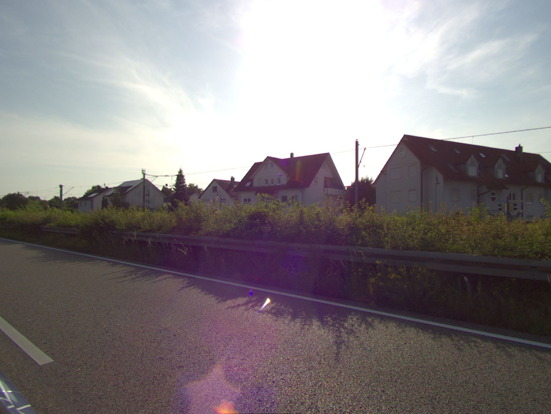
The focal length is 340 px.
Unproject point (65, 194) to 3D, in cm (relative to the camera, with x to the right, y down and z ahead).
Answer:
(-4040, -228, 6524)

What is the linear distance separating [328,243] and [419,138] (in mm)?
40350

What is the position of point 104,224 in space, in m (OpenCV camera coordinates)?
(-6.59, 0.66, 13.08)

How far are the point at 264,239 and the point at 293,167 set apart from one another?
4789 centimetres

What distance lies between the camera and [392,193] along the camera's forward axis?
42.2 meters

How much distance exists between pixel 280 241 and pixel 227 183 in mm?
72229

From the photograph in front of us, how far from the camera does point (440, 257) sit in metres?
5.50

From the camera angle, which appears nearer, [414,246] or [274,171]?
[414,246]

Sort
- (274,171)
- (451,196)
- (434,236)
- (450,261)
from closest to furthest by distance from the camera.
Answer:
(450,261), (434,236), (451,196), (274,171)

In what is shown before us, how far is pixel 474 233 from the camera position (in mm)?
5743

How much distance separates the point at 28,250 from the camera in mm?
13553

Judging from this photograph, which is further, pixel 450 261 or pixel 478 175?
pixel 478 175

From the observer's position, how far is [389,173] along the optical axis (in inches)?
1680

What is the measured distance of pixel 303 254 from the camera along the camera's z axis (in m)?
7.17

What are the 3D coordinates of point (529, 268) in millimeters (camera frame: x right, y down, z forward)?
(3458, 808, 4759)

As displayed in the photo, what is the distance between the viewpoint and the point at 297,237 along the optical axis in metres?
7.35

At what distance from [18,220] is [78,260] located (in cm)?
1373

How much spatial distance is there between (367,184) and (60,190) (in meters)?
56.2

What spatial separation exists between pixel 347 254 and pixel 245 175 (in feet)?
183

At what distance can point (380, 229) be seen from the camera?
283 inches

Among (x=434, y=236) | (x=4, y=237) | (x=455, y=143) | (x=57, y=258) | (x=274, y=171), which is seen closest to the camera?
(x=434, y=236)

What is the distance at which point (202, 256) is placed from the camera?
10056 millimetres
